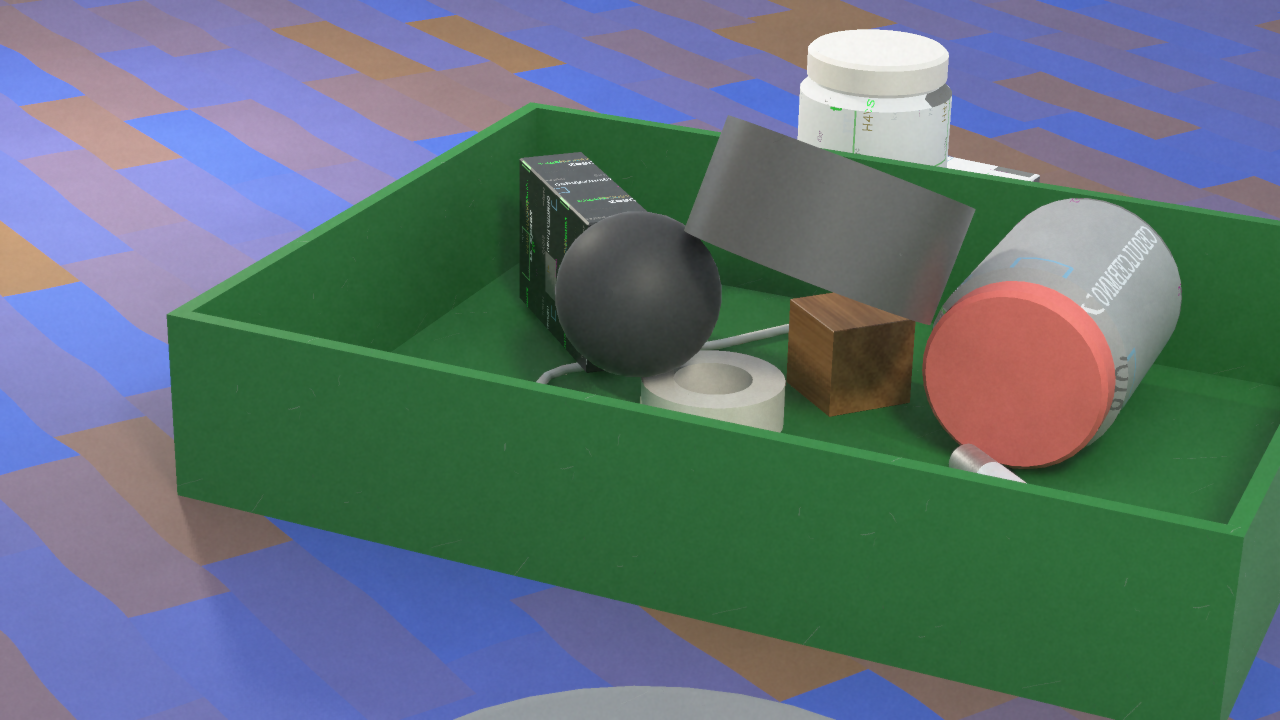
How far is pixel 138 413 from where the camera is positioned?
1.01 meters

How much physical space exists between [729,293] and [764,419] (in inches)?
6.81

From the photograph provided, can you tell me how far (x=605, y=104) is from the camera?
4.632 feet

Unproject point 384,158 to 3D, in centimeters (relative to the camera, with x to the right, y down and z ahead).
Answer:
(-13.7, -10.8, 131.5)

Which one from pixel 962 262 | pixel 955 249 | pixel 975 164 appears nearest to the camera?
pixel 955 249

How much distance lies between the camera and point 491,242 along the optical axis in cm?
113.6

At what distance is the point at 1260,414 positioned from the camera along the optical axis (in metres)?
1.02

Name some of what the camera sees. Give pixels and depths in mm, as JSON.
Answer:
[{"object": "cube", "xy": [848, 354], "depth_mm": 1003}, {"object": "jar", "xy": [1052, 333], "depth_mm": 933}]

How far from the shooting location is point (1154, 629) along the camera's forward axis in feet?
2.58

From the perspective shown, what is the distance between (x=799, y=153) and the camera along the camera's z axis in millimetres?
908

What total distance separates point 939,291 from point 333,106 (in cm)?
55.5

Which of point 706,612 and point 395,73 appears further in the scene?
point 395,73

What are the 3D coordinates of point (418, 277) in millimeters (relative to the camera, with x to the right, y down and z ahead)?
(-97, -36, 1075)

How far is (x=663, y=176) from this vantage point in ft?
3.74

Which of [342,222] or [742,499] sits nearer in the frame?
[742,499]

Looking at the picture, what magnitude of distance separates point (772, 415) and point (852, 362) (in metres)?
0.05

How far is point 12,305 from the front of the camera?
3.651 feet

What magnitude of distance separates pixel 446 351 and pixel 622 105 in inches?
14.97
